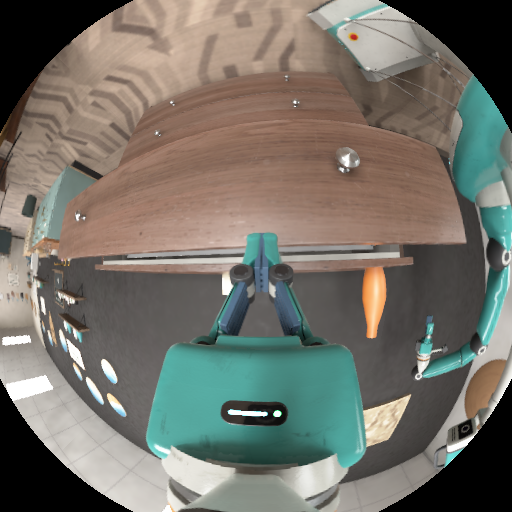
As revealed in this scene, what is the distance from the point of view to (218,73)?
55.9 cm

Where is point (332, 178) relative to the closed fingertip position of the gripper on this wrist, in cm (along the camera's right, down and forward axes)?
(9.9, -10.4, 6.3)

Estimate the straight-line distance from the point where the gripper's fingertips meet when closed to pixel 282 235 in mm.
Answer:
75

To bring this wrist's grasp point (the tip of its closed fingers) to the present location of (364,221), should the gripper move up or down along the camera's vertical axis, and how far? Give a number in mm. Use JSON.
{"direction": "up", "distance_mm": 43}

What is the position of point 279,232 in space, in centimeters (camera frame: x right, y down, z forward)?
(2.8, -2.8, 20.3)

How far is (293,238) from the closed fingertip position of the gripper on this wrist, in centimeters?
7.7

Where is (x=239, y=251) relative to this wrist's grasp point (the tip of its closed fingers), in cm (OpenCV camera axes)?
(-6.4, -1.5, 47.2)

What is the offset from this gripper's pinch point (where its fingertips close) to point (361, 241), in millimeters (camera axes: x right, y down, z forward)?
(127, -17, 49)

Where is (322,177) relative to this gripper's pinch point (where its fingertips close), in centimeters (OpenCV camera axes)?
(8.5, -10.4, 6.6)

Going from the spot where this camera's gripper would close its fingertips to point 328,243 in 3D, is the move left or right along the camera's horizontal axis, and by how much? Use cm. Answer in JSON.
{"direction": "right", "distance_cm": 8.2}

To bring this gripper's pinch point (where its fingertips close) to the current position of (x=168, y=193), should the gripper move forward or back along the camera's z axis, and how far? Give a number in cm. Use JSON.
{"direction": "forward", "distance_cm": 10.3}

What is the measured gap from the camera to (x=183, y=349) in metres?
0.051

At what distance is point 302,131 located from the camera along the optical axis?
0.215 meters

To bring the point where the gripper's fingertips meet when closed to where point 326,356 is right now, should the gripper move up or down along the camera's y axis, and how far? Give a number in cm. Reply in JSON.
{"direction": "down", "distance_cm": 3.5}

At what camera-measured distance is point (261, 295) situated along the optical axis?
856 millimetres

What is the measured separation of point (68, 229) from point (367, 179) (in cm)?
80.3

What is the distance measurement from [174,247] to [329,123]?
1.057 feet

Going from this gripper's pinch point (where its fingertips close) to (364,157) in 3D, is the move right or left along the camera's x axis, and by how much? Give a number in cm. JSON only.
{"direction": "right", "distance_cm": 16.1}

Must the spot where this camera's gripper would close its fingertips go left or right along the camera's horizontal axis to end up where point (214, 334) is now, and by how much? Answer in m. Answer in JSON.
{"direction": "left", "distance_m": 0.026}

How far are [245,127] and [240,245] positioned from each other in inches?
8.12
